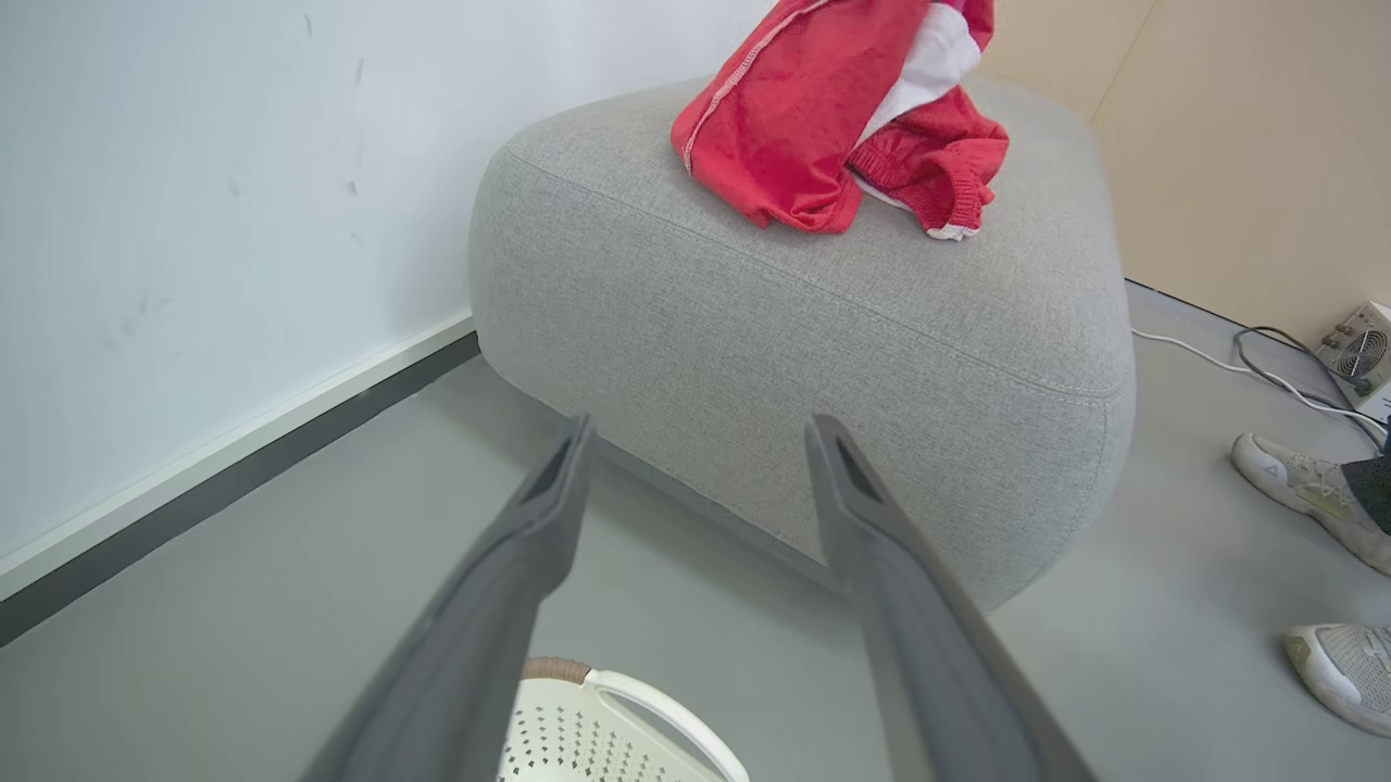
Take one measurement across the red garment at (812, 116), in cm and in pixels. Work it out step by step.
Actual size ≈ 22.1 cm
Opposite edges: (679, 116), (980, 116)
Size in pixels = 980 - 679 = 301 px
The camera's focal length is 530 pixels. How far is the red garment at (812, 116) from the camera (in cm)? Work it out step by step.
Distance from the camera = focal length × actual size / size in pixels = 530 × 22.1 / 301 = 38.9 cm
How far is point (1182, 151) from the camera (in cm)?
112.4
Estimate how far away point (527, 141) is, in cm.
43.2
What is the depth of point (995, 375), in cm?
33.6
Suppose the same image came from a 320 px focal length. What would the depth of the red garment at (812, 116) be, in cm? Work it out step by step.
Distance from the camera = focal length × actual size / size in pixels = 320 × 22.1 / 301 = 23.5 cm
